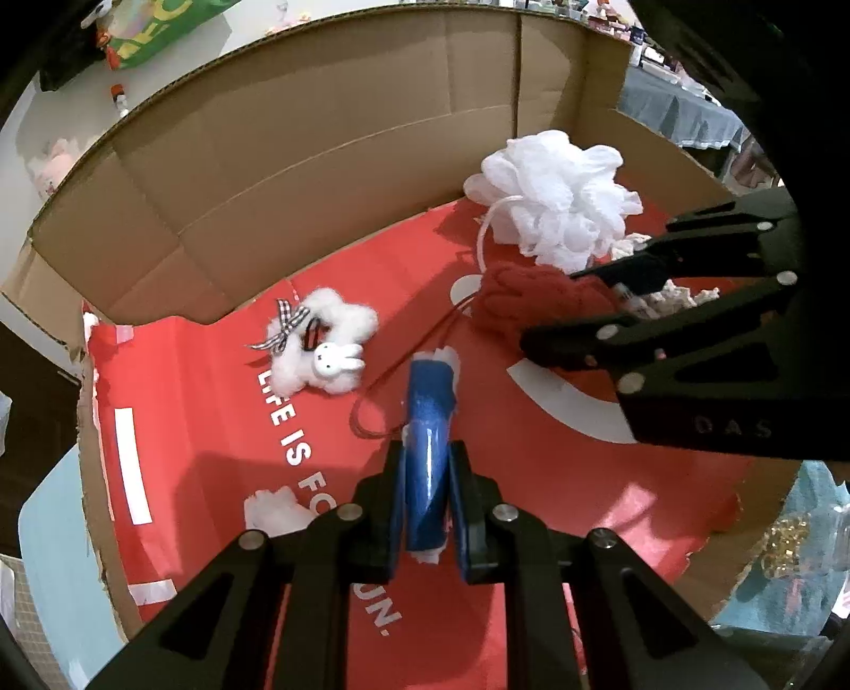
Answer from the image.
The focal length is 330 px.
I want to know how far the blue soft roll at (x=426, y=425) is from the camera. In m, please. 0.113 m.
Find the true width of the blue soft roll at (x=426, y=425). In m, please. 0.016 m.
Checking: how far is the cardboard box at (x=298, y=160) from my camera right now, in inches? 5.0 in.
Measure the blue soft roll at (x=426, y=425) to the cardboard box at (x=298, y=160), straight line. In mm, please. 139 mm.
